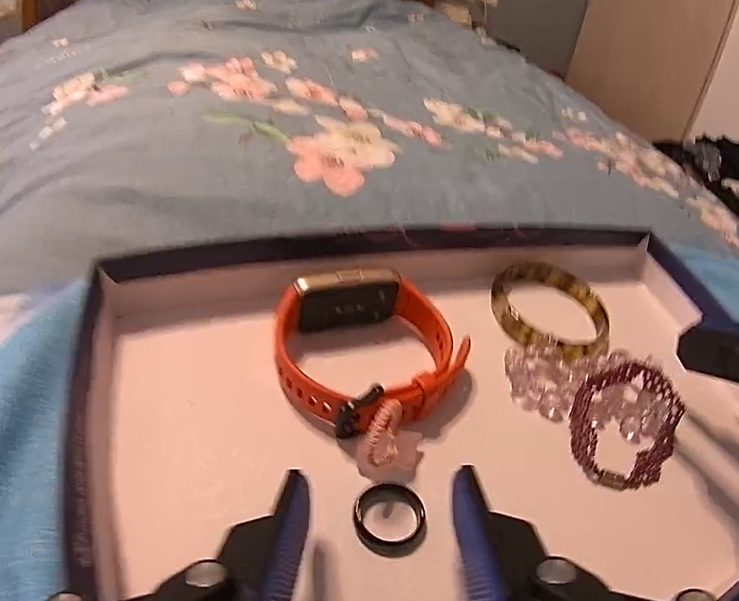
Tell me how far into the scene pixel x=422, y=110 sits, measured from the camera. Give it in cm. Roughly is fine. 74
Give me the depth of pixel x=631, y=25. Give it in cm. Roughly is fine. 177
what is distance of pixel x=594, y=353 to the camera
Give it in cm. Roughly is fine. 20
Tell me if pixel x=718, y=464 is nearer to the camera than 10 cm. no
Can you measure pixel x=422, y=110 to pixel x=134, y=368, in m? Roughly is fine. 0.68
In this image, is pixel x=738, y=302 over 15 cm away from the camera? yes
